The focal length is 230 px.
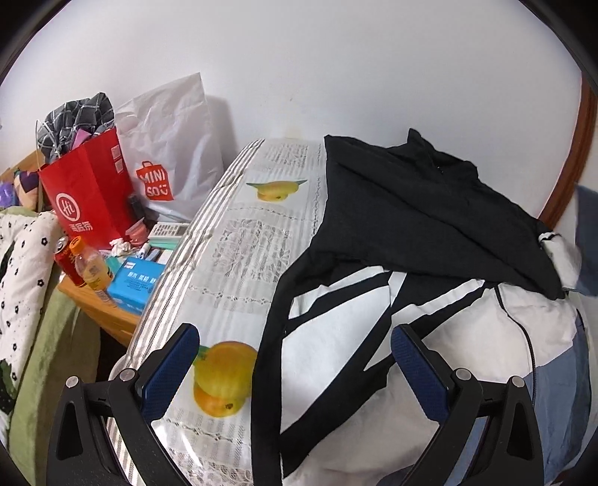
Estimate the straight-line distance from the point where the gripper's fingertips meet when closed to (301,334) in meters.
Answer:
0.050

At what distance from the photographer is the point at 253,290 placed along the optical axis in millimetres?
205

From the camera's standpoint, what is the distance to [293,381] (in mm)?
150

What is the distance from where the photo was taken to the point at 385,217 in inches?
11.60

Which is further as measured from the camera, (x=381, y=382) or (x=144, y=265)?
(x=144, y=265)

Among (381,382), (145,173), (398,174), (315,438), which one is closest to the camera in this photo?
(315,438)

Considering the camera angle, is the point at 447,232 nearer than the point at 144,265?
Yes

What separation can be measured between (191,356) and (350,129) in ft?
1.626

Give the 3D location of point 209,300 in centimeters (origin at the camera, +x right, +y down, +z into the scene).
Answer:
(-7.8, 3.7, 19.4)

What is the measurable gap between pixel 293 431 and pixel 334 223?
0.189m

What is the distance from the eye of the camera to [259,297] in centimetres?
20.0

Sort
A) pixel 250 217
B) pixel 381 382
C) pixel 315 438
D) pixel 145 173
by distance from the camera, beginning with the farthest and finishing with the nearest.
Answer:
1. pixel 145 173
2. pixel 250 217
3. pixel 381 382
4. pixel 315 438

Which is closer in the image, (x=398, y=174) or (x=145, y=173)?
(x=398, y=174)

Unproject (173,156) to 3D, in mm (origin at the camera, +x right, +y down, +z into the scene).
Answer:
(-242, -201, 376)

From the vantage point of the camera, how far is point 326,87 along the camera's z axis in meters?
0.369

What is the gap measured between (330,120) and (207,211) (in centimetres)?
33.3

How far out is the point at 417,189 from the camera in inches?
12.33

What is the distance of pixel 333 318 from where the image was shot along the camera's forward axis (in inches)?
7.05

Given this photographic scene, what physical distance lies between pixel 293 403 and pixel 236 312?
9.0 cm

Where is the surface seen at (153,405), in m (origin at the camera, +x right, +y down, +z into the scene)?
(-0.050, 0.052, 0.057)

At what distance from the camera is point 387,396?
145mm

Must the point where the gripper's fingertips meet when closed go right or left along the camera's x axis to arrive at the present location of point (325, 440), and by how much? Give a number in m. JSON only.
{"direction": "right", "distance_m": 0.021}

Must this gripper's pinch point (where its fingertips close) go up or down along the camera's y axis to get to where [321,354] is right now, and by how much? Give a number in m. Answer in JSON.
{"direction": "down", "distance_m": 0.037}

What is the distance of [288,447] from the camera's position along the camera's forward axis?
0.112m

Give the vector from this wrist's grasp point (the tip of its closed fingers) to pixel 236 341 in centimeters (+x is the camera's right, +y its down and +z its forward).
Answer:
(-4.8, 3.1, 4.1)

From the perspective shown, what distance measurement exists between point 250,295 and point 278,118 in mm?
406

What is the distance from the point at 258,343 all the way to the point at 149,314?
0.106 metres
